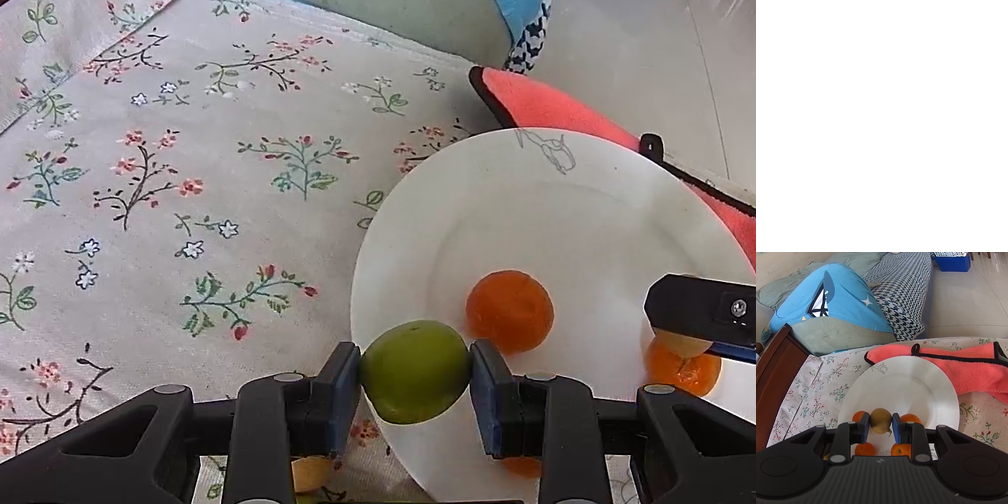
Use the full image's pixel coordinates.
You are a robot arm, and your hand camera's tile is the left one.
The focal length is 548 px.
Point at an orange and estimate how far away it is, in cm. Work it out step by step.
Pixel: (509, 310)
Endpoints: (472, 288), (548, 333)
Size in pixels = sqrt((548 - 472)^2 + (333 - 288)^2) = 88 px
True size: about 3.5 cm
Depth = focal length * true size / size in pixels = 548 * 3.5 / 88 = 21.8 cm
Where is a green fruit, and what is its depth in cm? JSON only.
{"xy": [414, 370], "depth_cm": 13.3}
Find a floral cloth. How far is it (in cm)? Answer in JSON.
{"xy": [89, 193], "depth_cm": 21.9}
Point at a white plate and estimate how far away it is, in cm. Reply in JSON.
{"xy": [565, 215], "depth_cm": 26.1}
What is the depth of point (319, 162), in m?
0.269
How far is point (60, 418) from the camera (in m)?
0.158
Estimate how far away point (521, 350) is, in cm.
20.6
